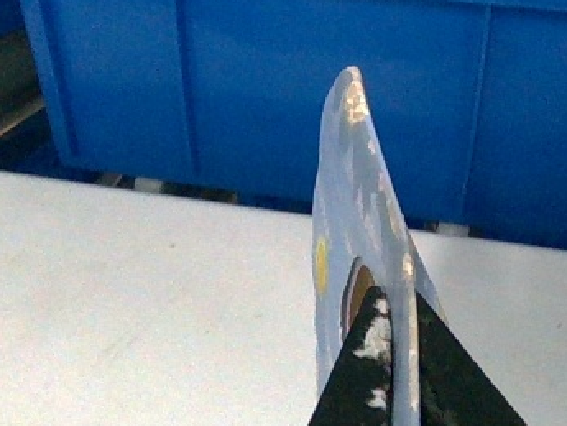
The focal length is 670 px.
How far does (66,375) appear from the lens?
1.068 ft

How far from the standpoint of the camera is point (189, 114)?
1.472 feet

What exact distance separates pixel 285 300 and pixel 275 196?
134 millimetres

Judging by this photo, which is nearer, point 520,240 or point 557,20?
point 557,20

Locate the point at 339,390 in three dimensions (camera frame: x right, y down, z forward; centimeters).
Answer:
(0.6, 2.0, 7.6)

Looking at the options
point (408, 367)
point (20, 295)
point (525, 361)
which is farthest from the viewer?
point (20, 295)

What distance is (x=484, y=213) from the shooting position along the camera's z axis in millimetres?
420

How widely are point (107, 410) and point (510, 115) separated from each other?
0.27 meters

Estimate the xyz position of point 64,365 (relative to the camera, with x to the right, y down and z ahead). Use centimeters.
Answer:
(-10.4, 7.2, 33.0)

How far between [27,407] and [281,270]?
137 mm

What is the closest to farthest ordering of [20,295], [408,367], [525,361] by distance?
[408,367] → [525,361] → [20,295]

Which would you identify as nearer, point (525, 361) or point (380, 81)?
point (525, 361)

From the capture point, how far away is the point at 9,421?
0.31 meters

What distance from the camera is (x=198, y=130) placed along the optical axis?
0.46 meters

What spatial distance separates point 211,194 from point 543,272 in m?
0.24

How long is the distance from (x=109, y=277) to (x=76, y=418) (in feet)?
0.28

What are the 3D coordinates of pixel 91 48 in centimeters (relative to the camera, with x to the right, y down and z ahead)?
(-12.9, -11.1, 44.6)

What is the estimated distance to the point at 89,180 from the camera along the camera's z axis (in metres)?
0.53

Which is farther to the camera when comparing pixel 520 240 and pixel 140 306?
pixel 520 240

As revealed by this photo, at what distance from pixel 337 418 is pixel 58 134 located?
46.9 cm

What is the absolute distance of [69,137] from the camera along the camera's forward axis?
491 millimetres

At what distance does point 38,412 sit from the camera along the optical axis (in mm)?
313

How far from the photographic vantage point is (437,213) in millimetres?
428
